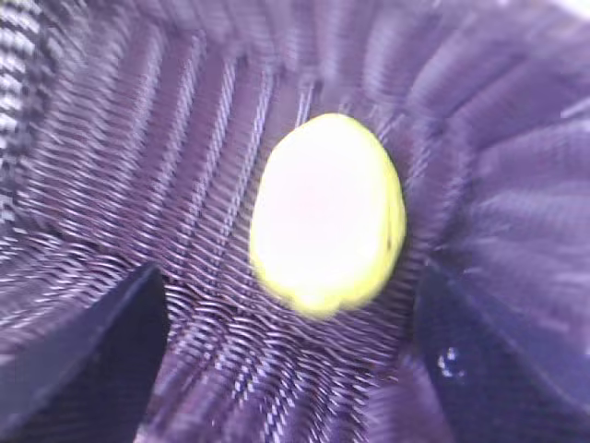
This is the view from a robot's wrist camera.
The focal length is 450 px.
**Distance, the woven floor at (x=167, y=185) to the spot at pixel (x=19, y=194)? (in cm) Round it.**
10cm.

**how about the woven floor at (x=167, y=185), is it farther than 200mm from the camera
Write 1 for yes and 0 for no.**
1

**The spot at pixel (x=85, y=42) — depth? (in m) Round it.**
0.28m.

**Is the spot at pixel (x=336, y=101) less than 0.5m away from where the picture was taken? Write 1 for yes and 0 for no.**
1

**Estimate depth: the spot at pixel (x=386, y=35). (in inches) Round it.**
8in.

